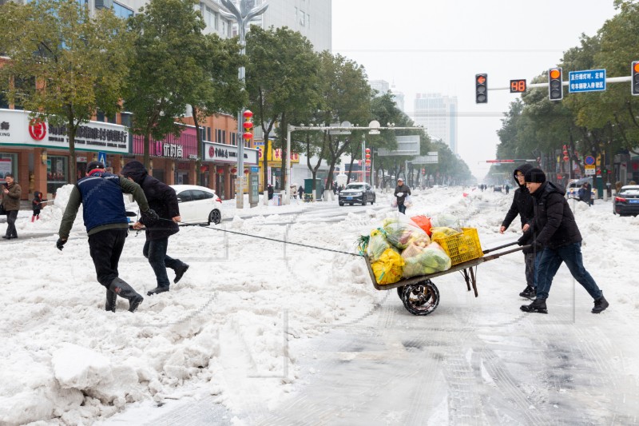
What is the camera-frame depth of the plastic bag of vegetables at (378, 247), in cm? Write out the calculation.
Edges: (367, 255), (386, 238)
Physical span across the line of sight ≈ 31.1 cm
Apparent span = √((386 − 367)² + (255 − 238)²) = 25 px
Focal length ≈ 650 px
Depth = focal length × physical span ÷ apparent span = 650 × 31.1 ÷ 25 = 808.6 cm
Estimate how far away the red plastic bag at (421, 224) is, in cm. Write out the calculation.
Edges: (411, 217), (431, 235)
Physical span across the line of sight ≈ 34.8 cm
Apparent span = √((431 − 411)² + (235 − 217)²) = 27 px
Depth = focal length × physical span ÷ apparent span = 650 × 34.8 ÷ 27 = 837.8 cm
